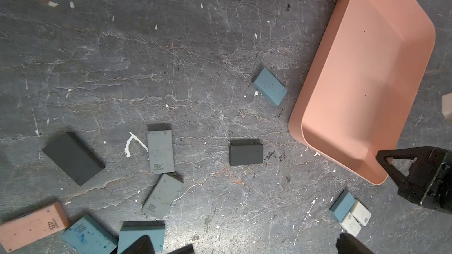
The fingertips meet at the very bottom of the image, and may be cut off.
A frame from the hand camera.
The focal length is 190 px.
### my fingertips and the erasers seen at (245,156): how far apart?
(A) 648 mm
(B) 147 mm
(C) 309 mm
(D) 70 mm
(B) 147 mm

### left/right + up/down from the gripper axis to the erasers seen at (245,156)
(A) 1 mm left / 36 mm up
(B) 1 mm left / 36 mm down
(B) 1 mm left / 36 mm down

